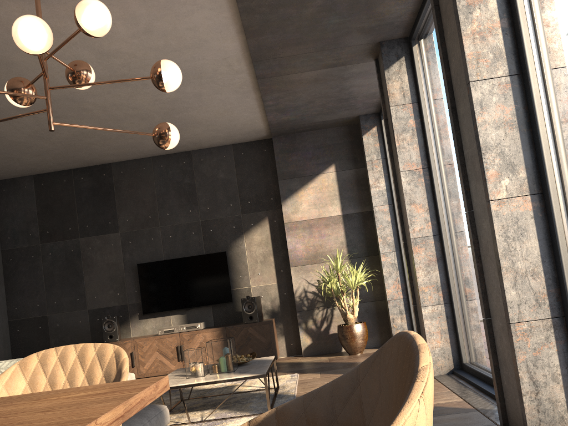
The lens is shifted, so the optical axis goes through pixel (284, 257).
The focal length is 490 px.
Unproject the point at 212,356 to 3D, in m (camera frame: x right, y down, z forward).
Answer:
(-0.57, 0.80, 3.93)

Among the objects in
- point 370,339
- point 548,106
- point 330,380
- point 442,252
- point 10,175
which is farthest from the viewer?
point 10,175

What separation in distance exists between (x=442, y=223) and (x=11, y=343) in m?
6.07

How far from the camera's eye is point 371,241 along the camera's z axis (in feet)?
21.5

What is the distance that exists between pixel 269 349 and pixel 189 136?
9.65 feet

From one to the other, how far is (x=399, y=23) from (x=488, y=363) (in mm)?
2859

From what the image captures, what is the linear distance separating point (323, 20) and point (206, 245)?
3692mm

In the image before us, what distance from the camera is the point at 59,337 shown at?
22.7ft

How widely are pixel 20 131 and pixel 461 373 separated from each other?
517cm

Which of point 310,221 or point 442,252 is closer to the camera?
point 442,252

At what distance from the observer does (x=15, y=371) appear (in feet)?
4.75

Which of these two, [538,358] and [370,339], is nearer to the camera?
[538,358]

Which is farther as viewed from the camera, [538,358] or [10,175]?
[10,175]

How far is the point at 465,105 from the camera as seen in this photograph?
2619 mm

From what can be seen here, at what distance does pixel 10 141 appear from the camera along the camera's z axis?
5.70 m

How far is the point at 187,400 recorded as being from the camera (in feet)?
14.9

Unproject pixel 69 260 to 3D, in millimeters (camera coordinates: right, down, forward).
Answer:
(-3056, 44, 6964)

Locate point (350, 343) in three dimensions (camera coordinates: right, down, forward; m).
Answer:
(0.81, 1.04, 5.97)

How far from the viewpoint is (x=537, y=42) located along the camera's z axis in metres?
2.31

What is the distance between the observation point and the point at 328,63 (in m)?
4.71

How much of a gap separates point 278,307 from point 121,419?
6.03 meters

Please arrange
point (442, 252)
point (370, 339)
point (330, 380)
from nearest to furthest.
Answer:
point (442, 252) → point (330, 380) → point (370, 339)

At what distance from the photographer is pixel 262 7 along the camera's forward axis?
11.9 ft
